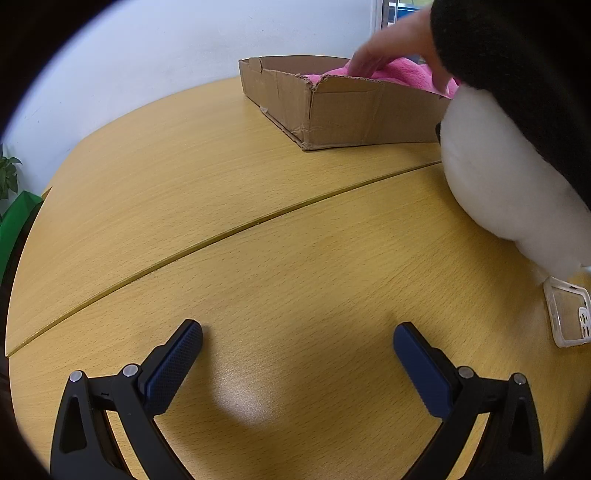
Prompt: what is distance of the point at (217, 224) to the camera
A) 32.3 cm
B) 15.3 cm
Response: B

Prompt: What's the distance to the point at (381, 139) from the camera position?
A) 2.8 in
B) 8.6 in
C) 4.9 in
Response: B

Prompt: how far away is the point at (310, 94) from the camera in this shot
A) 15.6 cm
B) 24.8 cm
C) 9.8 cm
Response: A

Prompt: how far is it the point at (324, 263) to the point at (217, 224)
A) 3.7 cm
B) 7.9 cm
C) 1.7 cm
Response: B

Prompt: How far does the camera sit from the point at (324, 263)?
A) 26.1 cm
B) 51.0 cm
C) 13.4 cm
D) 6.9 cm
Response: C

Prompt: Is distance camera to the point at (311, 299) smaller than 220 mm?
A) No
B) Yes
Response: B

